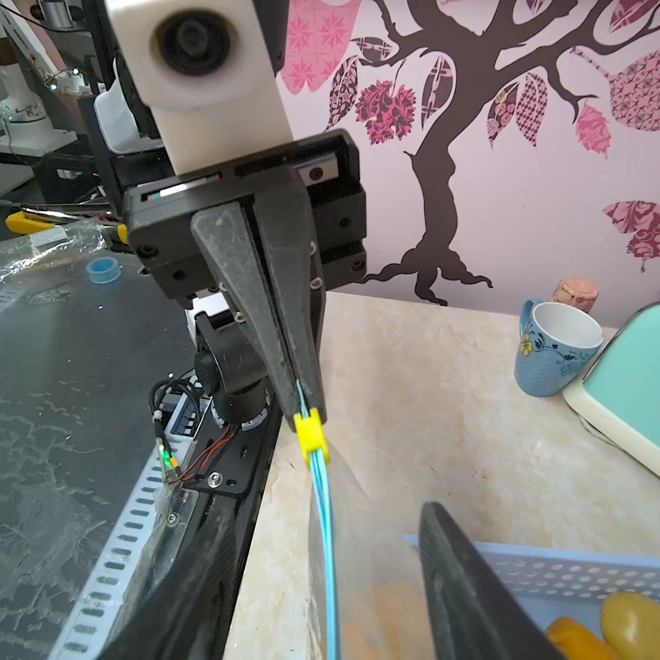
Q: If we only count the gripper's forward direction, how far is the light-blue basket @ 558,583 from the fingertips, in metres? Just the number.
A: 0.124
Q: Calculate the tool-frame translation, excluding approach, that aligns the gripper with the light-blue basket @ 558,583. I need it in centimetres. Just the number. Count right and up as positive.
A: 19.3, -23.7
